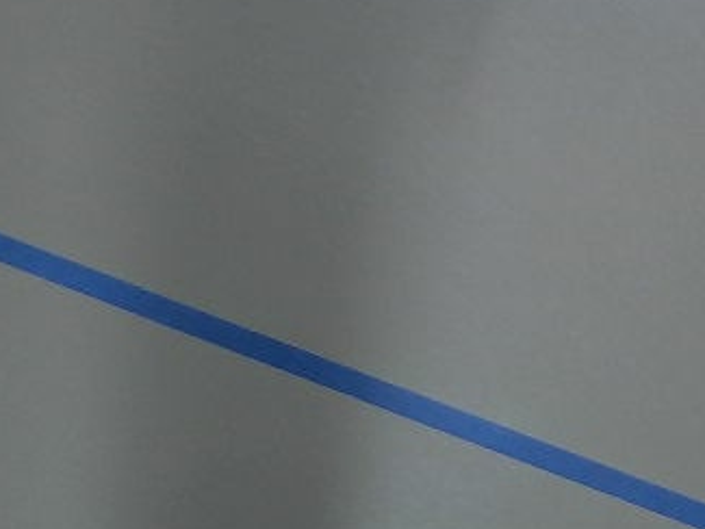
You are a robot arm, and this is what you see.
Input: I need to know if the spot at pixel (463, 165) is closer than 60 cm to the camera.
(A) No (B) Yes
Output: (B) Yes
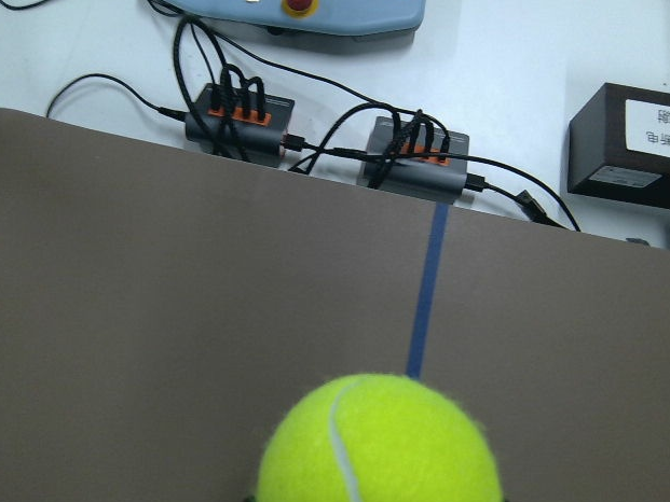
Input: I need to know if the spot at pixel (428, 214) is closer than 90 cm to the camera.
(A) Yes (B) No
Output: (A) Yes
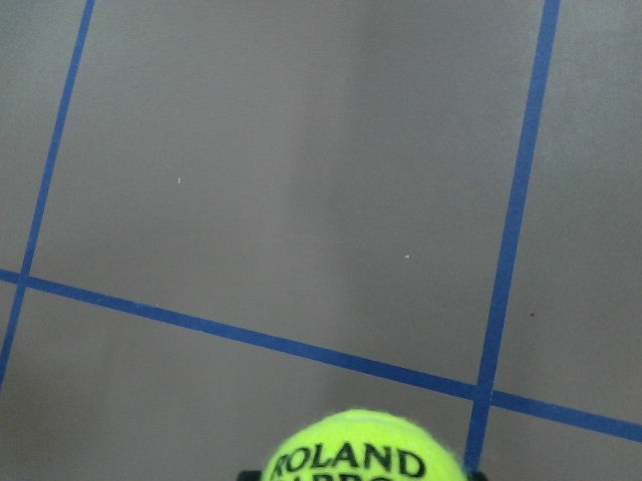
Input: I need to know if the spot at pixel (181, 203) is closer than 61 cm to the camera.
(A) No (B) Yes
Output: (B) Yes
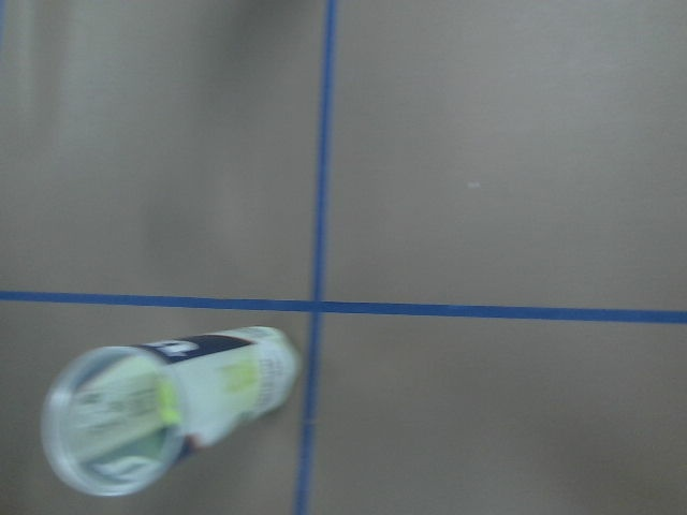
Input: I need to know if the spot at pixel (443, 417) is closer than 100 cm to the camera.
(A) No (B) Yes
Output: (B) Yes
